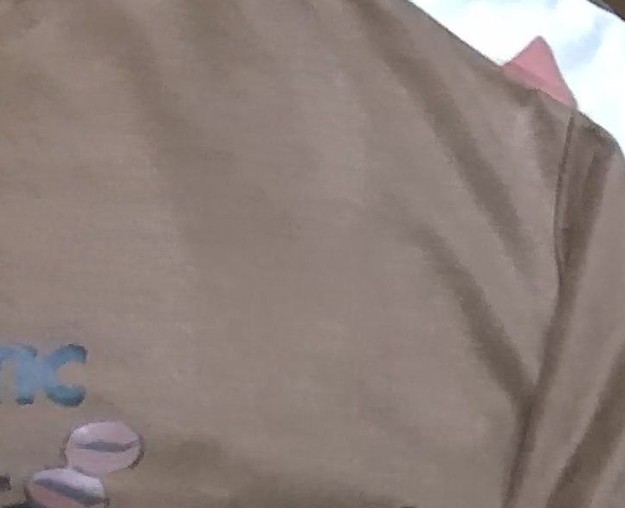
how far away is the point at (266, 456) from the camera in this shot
17.5 centimetres
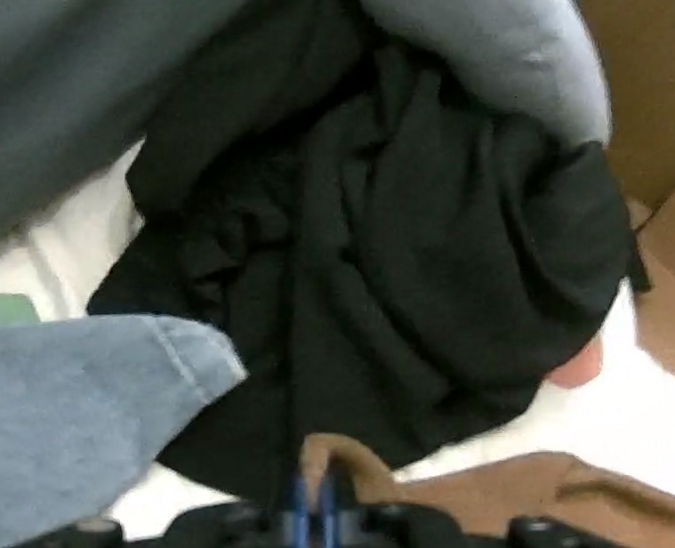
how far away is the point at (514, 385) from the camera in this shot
28.9 centimetres
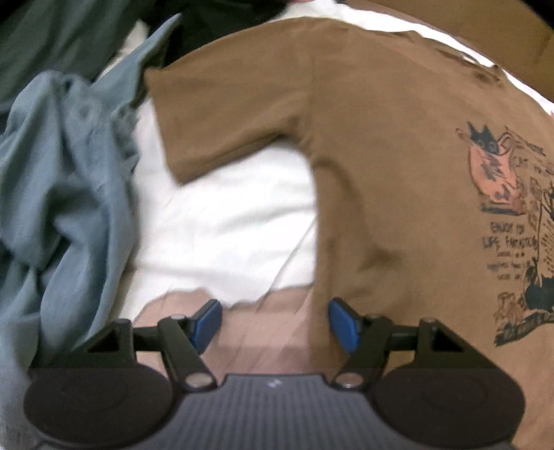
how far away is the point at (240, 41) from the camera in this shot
23.9 centimetres
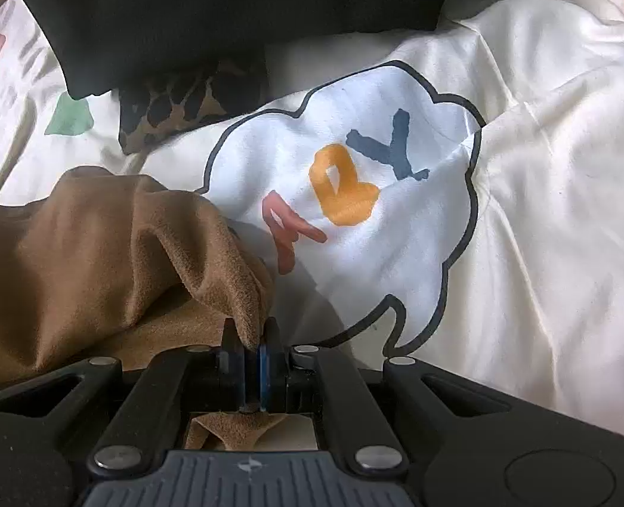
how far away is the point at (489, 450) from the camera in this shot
5.9 centimetres
